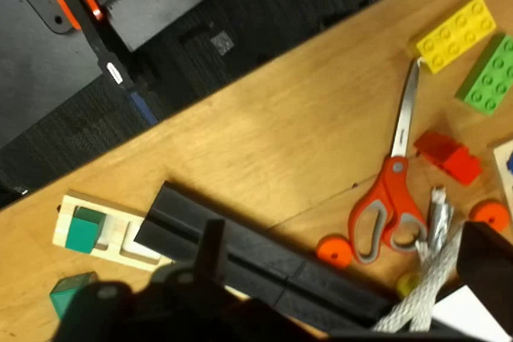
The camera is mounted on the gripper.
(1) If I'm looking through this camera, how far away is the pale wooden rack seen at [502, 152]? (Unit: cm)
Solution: 42.2 centimeters
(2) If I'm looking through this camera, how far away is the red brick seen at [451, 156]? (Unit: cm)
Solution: 36.2 centimeters
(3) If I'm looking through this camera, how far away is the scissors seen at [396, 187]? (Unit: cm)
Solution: 42.7 centimeters
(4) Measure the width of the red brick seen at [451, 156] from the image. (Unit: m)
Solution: 0.027 meters
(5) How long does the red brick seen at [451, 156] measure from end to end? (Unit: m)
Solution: 0.066 meters
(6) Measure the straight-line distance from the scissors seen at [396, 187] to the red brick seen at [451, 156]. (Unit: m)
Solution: 0.075 meters
